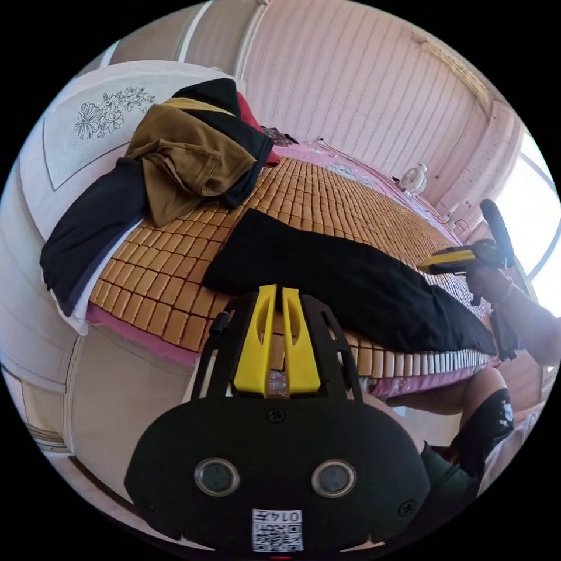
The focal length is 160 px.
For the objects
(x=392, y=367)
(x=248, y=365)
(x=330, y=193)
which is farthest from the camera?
(x=330, y=193)

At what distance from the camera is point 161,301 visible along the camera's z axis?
173 millimetres

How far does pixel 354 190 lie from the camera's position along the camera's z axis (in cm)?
58.4

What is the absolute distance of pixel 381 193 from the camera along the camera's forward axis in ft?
2.310

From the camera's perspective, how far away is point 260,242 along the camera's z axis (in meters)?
0.246

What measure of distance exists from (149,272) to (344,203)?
51.4cm

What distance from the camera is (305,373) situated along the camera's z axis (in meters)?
0.064

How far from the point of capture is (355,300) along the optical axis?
226 mm

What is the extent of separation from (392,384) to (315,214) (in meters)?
0.376

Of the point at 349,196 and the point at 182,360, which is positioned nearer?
the point at 182,360

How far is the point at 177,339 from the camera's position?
0.159m

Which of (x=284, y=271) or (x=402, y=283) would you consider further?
(x=402, y=283)

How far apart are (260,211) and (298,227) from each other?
3.10 inches

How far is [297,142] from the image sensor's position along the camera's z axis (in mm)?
1034

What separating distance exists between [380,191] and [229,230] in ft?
2.941

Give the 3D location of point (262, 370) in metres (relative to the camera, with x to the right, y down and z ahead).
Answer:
(-0.008, 0.037, 0.065)

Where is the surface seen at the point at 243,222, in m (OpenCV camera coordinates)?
(-0.064, -0.105, 0.258)

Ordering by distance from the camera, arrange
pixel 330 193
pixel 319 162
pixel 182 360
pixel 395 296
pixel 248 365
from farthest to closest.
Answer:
pixel 319 162, pixel 330 193, pixel 395 296, pixel 182 360, pixel 248 365

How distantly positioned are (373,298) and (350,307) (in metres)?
0.049

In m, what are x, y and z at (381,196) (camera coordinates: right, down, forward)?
(0.504, -0.448, 0.665)

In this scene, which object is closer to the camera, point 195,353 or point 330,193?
point 195,353

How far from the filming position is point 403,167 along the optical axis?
1.298 meters

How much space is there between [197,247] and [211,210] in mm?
107
